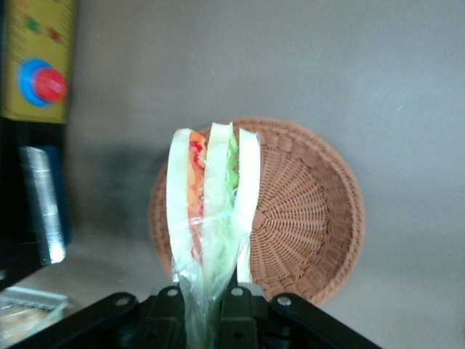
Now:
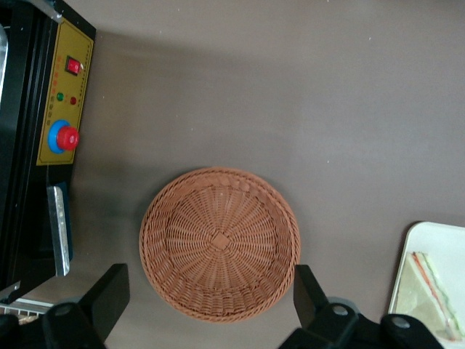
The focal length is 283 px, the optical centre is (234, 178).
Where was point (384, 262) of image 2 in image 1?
out of view
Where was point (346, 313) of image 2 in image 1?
on the gripper
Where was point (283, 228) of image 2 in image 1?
[339, 200]
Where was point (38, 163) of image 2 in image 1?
[11, 117]
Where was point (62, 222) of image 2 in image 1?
[46, 196]
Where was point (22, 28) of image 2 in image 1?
out of view
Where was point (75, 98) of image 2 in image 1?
[57, 32]
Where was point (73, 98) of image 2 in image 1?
[53, 31]
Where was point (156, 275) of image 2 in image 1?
hidden
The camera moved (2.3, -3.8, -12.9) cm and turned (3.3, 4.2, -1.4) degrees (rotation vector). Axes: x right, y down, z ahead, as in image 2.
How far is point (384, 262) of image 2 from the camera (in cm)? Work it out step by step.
In image 1: out of view, so can't triangulate
Depth by eye ≈ 55.6 cm
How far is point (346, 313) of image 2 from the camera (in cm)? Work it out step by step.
In image 1: it moves with the camera, so can't triangulate
Depth by eye ≈ 10.1 cm
